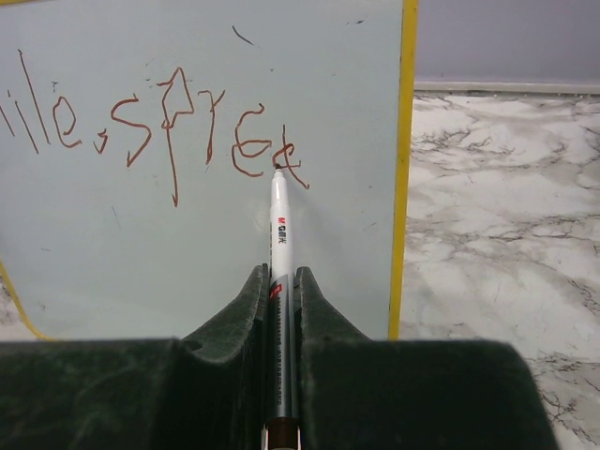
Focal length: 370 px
pixel x=321, y=306 depth (from camera)	102 millimetres
pixel x=100, y=46 z distance from camera	193 millimetres
farther target (pixel x=573, y=188, pixel x=365, y=185)	pixel x=573, y=188
nearest pick (pixel x=167, y=129, pixel x=7, y=176)	pixel x=167, y=129
pixel x=25, y=138 camera range	236 millimetres
estimated 3D distance, pixel x=100, y=46 to pixel x=7, y=176	133 millimetres
